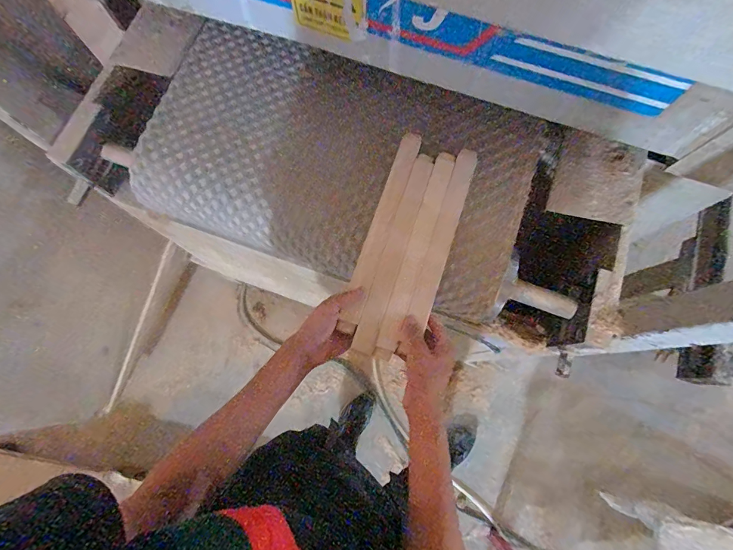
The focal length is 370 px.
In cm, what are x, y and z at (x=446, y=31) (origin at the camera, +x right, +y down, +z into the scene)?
(9.8, -29.8, 45.1)

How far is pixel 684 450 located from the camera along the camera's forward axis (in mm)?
1307

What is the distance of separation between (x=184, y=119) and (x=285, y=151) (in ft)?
0.59

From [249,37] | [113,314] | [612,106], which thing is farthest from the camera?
[113,314]

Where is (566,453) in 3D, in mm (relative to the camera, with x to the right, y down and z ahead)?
(730, 650, 1340)

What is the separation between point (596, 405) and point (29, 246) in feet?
5.73

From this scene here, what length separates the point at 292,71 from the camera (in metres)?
0.64

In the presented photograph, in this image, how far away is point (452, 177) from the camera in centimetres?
56.6

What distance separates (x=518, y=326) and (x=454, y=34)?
48.1cm

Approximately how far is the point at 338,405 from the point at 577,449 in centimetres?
88.2

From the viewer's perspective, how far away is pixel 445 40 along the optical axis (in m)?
0.46

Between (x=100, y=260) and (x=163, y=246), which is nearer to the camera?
(x=100, y=260)

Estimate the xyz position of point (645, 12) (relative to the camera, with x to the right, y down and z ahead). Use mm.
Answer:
(117, -111, 155)

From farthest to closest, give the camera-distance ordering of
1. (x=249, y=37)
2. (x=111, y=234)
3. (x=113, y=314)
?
(x=113, y=314)
(x=111, y=234)
(x=249, y=37)

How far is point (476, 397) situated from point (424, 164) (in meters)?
1.09

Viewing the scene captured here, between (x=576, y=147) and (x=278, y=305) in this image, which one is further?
(x=278, y=305)

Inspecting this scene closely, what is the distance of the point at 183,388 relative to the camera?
1.43 m

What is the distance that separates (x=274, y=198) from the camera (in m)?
0.58

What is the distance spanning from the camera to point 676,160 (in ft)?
1.70

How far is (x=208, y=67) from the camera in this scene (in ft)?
2.12

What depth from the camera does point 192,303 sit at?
4.893ft

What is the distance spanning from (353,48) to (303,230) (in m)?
0.27

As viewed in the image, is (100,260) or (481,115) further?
(100,260)
